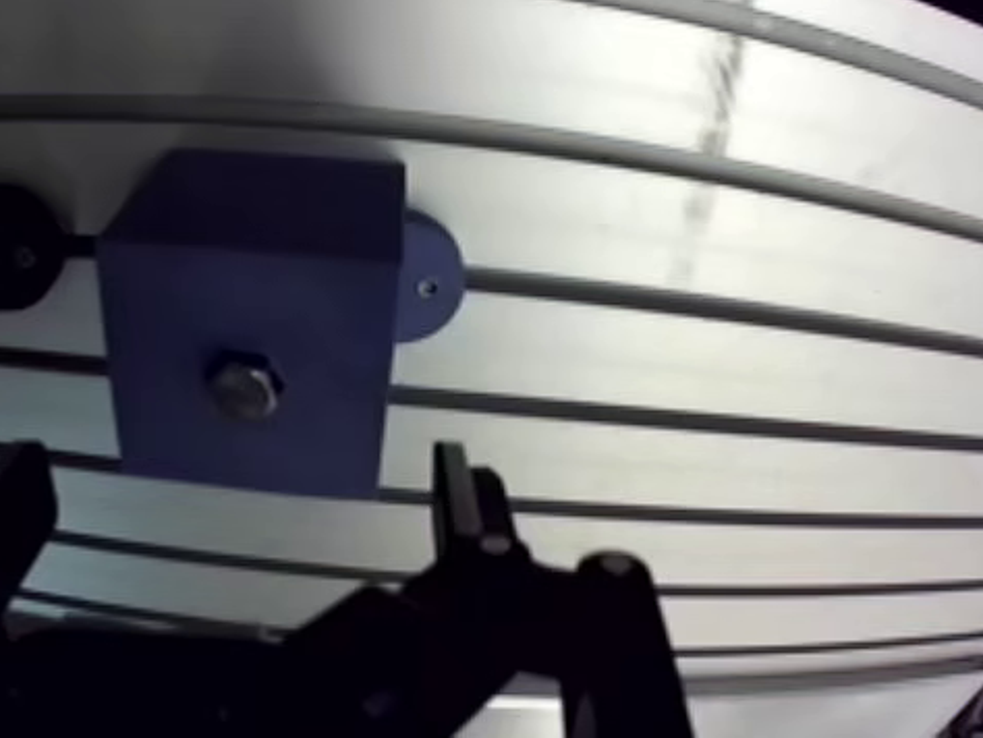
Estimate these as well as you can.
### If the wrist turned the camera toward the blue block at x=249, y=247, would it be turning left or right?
left

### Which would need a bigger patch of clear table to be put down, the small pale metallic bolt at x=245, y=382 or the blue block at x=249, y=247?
the blue block

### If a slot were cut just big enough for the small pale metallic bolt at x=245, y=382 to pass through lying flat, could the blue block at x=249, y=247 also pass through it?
no

